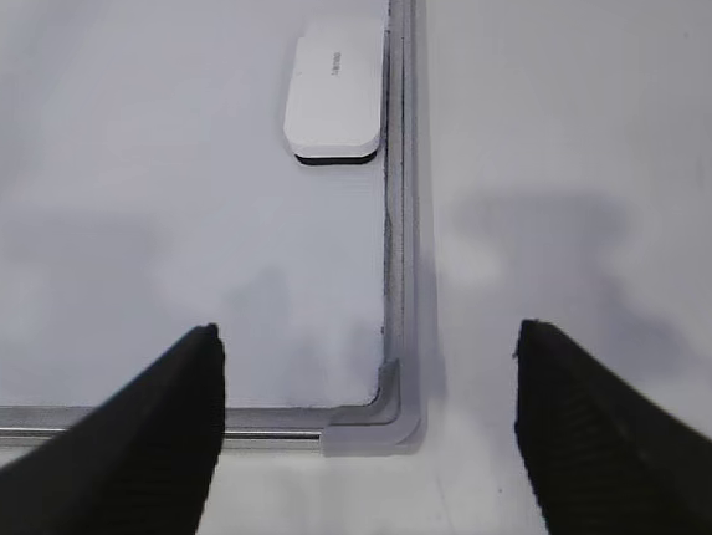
* **which nearer pixel (290, 383) vs pixel (387, 50):** Pixel (290, 383).
* **lens-to-pixel (546, 335) distance:** 10.9 cm.
* **nearer the camera, pixel (640, 390) or pixel (148, 37):** Pixel (640, 390).
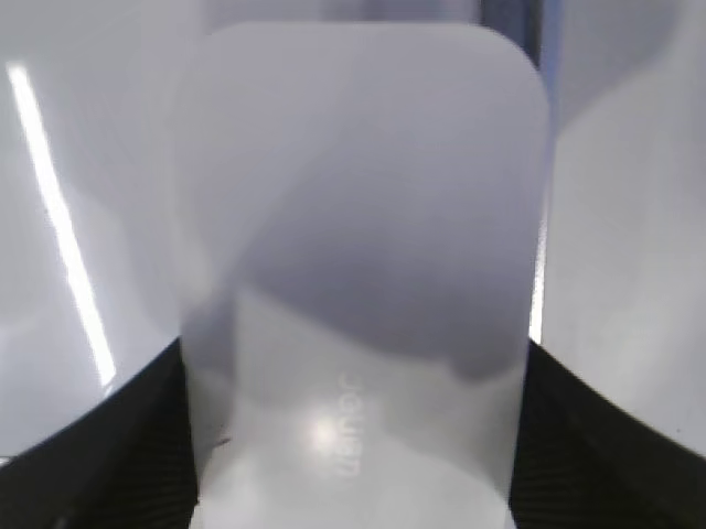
* **which nearer pixel (62, 356) vs pixel (310, 331):** Pixel (310, 331).
* **lens-to-pixel (28, 21) distance:** 14.2 cm.
* **nearer the camera, pixel (265, 501) or pixel (74, 333):** Pixel (265, 501).
